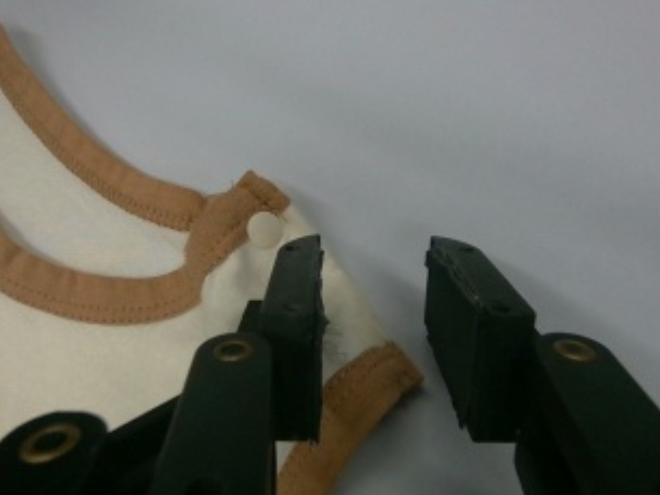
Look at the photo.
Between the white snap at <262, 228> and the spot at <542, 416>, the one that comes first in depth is the spot at <542, 416>.
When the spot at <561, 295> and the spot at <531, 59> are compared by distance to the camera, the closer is the spot at <561, 295>.
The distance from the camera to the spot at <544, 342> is 2.7 inches.
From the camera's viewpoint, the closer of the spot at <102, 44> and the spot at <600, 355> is the spot at <600, 355>.
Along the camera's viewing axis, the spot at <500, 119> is 5.2 inches out.
